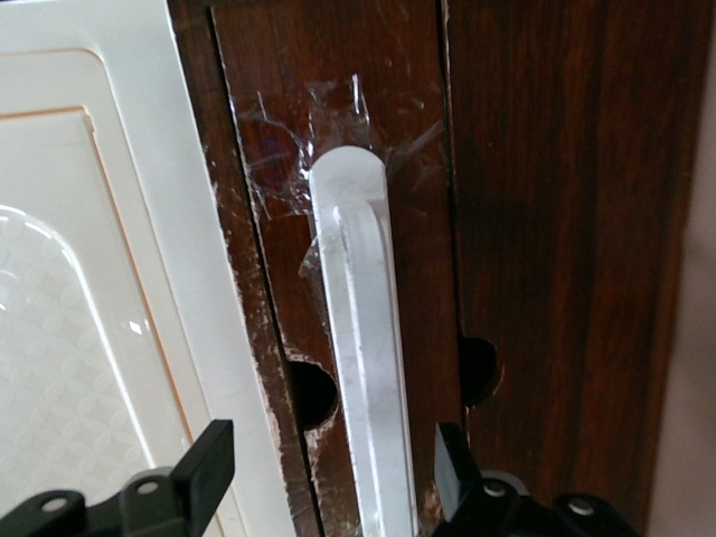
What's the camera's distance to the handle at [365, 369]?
18.3 cm
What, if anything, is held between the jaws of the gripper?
Nothing appears to be held.
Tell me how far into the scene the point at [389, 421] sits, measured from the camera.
19.4 cm
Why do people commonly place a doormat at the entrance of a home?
A doormat lets people wipe dirt and moisture from their shoes before entering.
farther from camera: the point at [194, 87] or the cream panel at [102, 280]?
the cream panel at [102, 280]
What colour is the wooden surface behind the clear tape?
Dark reddish brown.
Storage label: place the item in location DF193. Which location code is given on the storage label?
DF193
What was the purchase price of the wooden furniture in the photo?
The photo cannot show its price.
